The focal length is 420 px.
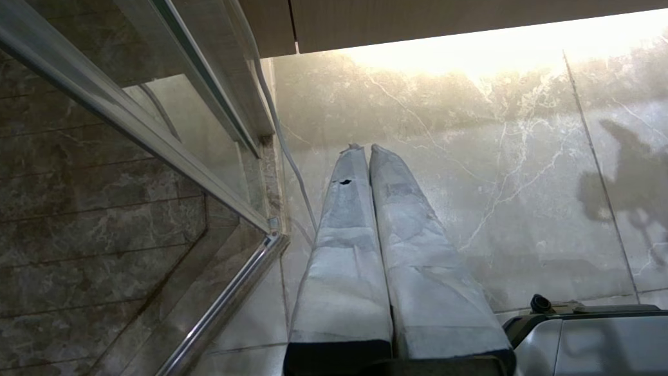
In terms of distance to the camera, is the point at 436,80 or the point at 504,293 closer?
the point at 504,293

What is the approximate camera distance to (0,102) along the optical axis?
734mm

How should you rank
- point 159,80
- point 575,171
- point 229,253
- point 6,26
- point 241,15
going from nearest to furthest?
point 6,26
point 159,80
point 241,15
point 229,253
point 575,171

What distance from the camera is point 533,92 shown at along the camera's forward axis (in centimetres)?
78.1

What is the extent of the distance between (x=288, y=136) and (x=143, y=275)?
1.103ft

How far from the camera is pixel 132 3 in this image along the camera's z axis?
266 millimetres

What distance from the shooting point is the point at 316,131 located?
76.4cm

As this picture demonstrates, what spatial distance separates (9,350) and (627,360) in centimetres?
83.0

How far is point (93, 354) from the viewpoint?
2.050ft

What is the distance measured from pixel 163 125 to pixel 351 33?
0.341 m

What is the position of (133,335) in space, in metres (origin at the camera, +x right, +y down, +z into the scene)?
(-0.310, 0.226, 0.634)

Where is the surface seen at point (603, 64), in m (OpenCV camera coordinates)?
(0.510, -0.234, 0.794)

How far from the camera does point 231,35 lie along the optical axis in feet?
1.387

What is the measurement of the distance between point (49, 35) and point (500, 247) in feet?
2.279

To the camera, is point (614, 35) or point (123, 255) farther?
point (614, 35)

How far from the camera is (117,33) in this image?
0.236 m

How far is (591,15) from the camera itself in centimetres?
56.3

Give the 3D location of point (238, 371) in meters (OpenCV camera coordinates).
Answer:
(-0.151, 0.285, 0.646)

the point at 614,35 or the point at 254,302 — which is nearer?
the point at 254,302

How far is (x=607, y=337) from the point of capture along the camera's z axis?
1.474 ft

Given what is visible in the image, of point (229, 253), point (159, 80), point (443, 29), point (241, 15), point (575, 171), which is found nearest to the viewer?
point (159, 80)

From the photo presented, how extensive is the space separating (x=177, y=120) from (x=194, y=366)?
0.479 meters

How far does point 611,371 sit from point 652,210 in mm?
416
